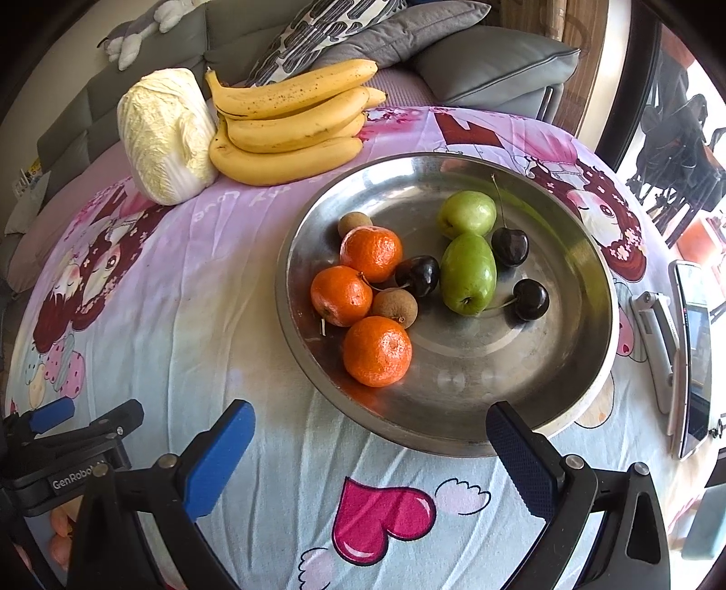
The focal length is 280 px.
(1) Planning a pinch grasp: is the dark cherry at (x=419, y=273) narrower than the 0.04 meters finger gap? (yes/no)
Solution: yes
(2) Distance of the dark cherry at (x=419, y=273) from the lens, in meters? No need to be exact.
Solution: 0.16 meters or so.
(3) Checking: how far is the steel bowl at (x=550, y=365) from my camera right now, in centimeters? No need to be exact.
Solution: Roughly 15 centimeters from the viewpoint.
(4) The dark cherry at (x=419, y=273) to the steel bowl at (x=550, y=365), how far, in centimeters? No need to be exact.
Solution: Best guess: 11 centimeters.
